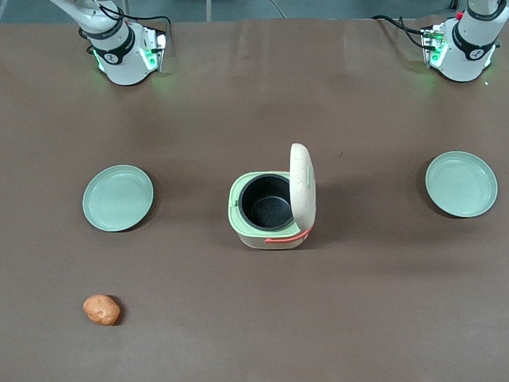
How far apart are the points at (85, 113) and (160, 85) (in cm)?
24.6
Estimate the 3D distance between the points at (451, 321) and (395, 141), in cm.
52.3
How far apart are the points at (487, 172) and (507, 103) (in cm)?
26.2
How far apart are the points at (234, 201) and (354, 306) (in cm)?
40.3
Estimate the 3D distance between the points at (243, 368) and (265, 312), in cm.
14.1
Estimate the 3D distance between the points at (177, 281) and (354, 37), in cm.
94.5
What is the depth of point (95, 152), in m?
1.214
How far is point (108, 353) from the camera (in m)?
1.011
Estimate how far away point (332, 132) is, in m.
1.224
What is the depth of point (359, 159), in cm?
118.5
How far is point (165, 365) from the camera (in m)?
1.003
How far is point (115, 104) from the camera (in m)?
1.274
